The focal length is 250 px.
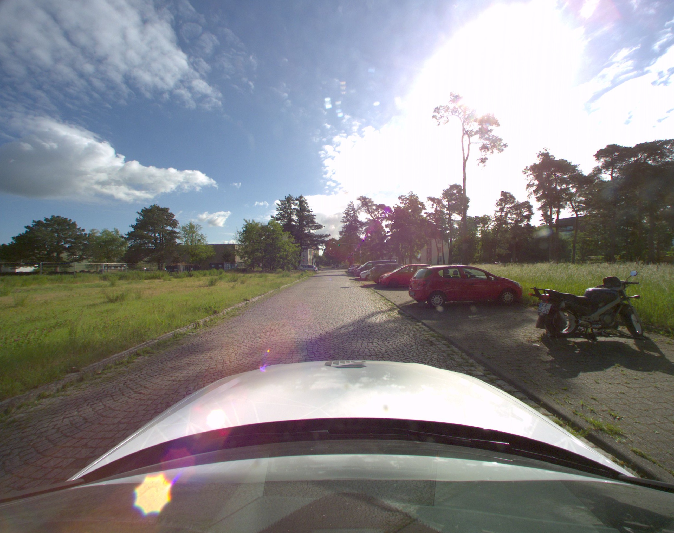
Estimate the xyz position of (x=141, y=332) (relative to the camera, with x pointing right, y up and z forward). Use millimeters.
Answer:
(-4332, -1453, 5465)

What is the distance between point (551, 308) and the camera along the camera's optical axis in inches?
194

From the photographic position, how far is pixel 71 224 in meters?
74.0

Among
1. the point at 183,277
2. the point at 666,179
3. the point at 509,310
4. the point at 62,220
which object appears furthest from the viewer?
the point at 62,220

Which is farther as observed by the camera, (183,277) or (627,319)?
(183,277)

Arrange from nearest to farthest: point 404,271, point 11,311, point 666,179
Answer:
point 11,311 → point 404,271 → point 666,179

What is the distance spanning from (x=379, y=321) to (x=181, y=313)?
18.6ft

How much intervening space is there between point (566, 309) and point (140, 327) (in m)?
9.04

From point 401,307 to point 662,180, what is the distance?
4965cm

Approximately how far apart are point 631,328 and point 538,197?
1925 inches

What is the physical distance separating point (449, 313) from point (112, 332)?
8363 millimetres

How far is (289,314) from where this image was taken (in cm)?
759

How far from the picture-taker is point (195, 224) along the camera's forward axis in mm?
74173

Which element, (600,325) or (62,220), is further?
(62,220)

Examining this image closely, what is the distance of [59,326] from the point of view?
17.3 ft

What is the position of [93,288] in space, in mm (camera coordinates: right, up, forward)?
(-16676, -1573, 16956)

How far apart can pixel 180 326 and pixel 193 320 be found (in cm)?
57

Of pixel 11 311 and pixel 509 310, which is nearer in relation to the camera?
pixel 509 310

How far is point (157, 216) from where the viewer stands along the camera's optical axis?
70233mm

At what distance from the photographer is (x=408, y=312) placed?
809 centimetres

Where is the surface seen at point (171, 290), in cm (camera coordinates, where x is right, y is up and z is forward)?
(-1011, -151, 1495)

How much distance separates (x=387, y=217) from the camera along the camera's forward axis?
50.7 meters

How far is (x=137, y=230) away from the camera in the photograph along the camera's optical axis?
207ft
